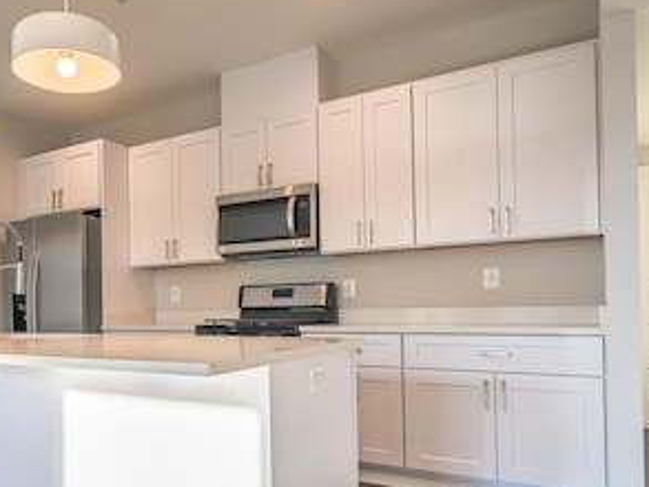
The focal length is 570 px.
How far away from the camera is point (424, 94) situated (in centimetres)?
354

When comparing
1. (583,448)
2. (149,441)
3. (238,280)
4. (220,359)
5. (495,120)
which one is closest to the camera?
(220,359)

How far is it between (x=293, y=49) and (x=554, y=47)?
1.51m

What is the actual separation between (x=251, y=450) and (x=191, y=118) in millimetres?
3690

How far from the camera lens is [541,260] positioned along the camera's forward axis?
3.50m

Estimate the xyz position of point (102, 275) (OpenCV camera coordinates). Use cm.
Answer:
(-170, 25, 409)

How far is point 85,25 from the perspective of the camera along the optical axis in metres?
1.73

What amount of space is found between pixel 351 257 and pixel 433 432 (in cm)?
131

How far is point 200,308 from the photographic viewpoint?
4.40 m

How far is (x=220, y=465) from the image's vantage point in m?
1.45

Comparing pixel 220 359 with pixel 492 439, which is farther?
pixel 492 439

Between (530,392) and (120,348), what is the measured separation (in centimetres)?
208

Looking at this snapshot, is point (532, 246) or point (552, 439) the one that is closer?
point (552, 439)

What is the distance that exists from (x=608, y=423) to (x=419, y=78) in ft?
7.41

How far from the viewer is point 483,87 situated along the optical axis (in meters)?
3.42

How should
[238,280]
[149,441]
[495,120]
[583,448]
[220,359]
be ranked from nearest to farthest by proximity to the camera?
[220,359] < [149,441] < [583,448] < [495,120] < [238,280]

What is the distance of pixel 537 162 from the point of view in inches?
129

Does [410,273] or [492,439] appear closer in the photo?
[492,439]

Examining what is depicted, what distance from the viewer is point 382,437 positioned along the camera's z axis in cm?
314

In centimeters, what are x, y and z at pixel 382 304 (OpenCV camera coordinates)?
(34, 41, 380)

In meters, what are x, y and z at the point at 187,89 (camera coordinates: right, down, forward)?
(-1.10, -1.17, 4.42)

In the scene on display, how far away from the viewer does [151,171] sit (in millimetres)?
4312

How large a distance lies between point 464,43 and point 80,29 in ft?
8.74
